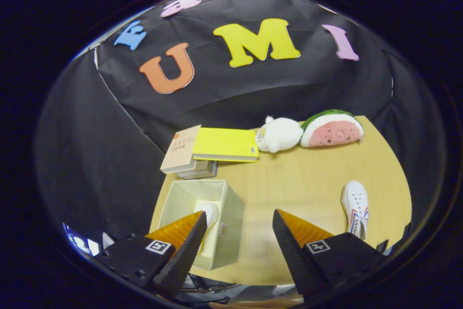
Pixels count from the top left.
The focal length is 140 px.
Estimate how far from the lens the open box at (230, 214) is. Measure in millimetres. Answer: Maybe 330mm.
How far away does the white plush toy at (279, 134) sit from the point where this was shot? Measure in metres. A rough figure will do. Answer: Depth: 0.49m.
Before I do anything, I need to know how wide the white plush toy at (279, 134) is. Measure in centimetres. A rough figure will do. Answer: It measures about 18cm.
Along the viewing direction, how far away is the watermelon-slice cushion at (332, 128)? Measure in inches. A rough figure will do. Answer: Approximately 17in.
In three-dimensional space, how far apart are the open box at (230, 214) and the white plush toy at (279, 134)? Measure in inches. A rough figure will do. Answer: About 14in, straight-line.
